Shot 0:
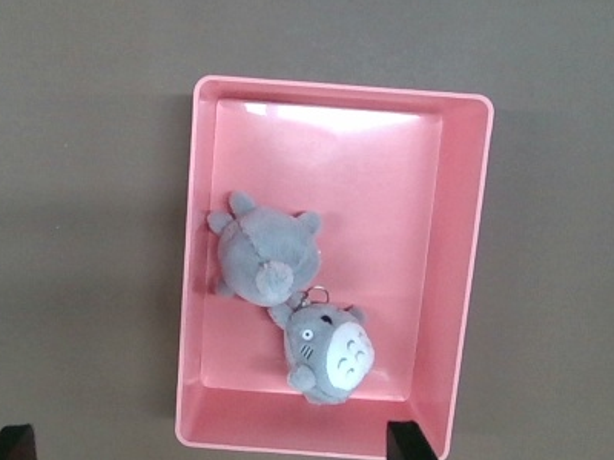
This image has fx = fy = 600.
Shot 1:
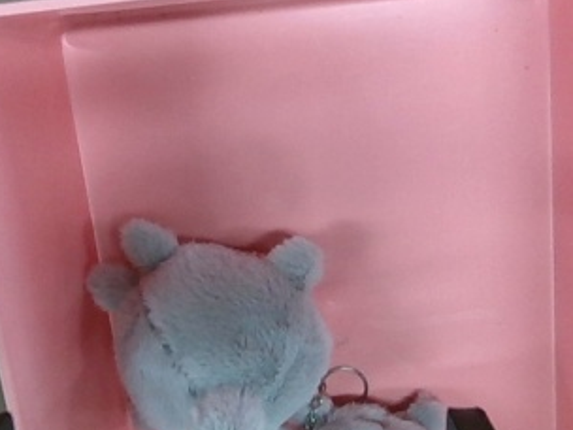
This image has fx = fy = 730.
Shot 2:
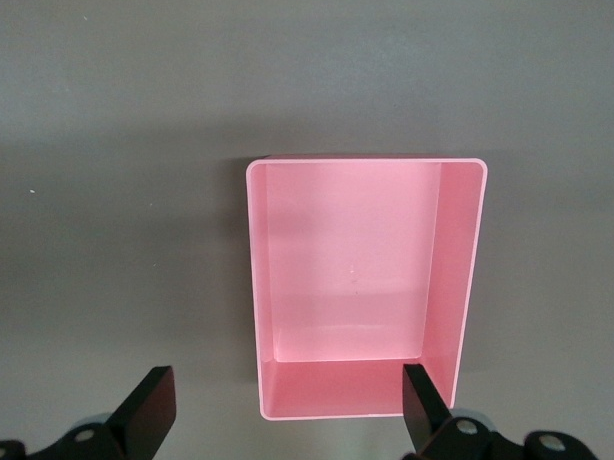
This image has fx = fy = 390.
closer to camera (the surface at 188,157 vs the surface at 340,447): The surface at 188,157
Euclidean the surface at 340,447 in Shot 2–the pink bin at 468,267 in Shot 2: 39.5cm
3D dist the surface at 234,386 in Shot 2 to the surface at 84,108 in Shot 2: 42.5cm
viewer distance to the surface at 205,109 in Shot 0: 50.7cm
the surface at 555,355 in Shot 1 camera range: 36.6cm
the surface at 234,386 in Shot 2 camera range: 58.1cm
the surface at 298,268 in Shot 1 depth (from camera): 31.9cm
